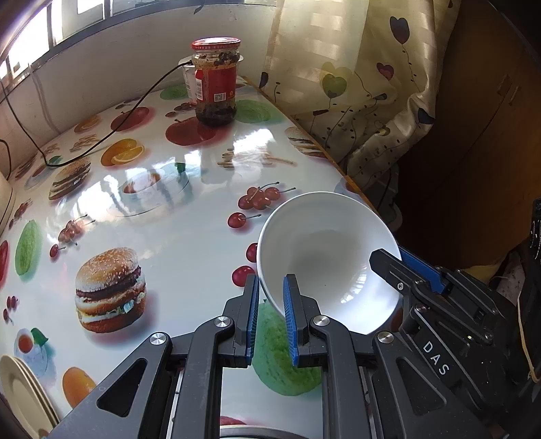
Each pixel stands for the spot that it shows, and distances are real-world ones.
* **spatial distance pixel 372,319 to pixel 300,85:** 42.0 cm
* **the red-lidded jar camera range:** 22.9 cm
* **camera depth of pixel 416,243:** 73.1 cm
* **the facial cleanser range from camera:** not found
